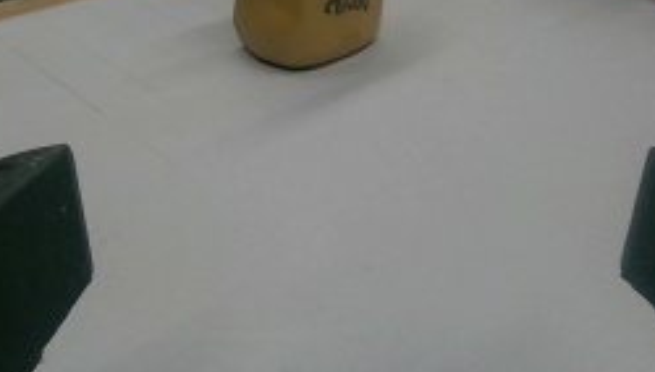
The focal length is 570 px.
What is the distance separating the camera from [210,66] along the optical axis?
0.31 meters

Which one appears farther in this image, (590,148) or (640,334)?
(590,148)

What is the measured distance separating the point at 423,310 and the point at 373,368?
0.03 m

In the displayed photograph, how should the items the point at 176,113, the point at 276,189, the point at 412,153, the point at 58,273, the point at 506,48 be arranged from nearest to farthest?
the point at 58,273
the point at 276,189
the point at 412,153
the point at 176,113
the point at 506,48

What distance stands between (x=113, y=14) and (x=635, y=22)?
336mm

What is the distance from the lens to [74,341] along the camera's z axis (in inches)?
6.51

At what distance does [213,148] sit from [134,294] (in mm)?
85

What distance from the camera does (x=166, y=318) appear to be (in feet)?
0.56

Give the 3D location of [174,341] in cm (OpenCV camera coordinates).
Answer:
(-4.5, 4.6, 16.5)

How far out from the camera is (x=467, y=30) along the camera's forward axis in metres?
0.35

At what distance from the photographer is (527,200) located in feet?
0.71

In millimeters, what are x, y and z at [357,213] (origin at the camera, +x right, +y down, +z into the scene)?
(11, 10, 211)

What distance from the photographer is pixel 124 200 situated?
0.717ft

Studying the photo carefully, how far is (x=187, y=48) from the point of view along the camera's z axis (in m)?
0.33

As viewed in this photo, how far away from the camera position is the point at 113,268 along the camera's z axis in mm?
189

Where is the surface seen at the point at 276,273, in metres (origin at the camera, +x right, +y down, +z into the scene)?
(-0.017, 0.029, 0.187)

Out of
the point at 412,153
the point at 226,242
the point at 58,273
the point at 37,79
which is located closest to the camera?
the point at 58,273

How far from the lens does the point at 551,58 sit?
0.32 m

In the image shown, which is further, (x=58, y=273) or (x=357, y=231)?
(x=357, y=231)

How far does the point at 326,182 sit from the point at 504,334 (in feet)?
0.30

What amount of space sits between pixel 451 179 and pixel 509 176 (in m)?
0.02

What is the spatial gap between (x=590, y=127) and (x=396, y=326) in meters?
0.15
